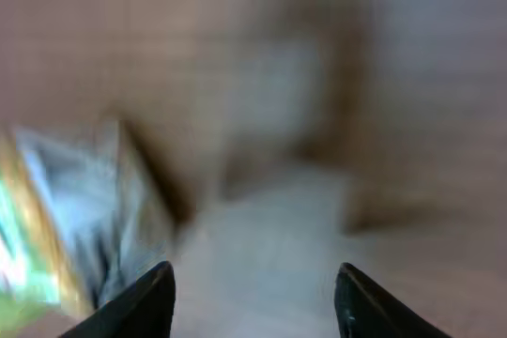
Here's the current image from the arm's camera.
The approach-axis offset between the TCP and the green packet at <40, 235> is 4.4 centimeters.
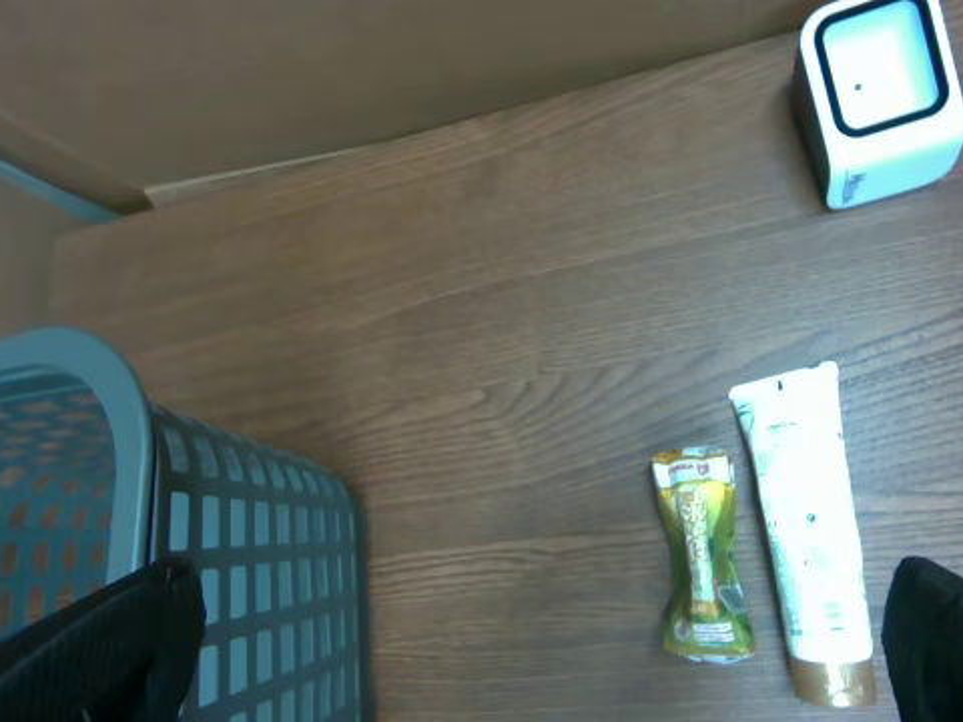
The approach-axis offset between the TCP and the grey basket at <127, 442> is 15.6 centimeters.
